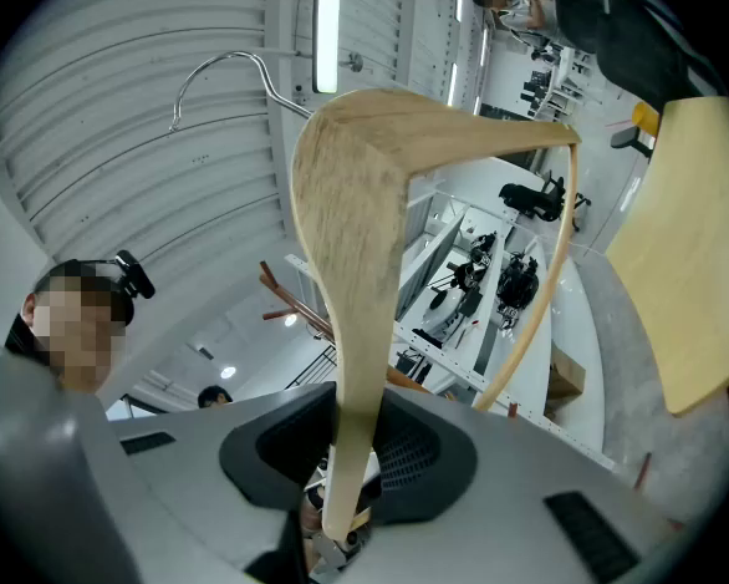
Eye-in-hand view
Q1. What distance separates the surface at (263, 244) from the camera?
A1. 1.684 m

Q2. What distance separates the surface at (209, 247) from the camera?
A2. 1.250 m

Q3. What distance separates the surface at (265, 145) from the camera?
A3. 1.181 m

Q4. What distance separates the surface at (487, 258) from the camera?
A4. 1.247 m

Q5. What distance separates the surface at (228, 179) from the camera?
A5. 1.114 m

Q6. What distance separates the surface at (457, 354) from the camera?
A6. 0.792 m

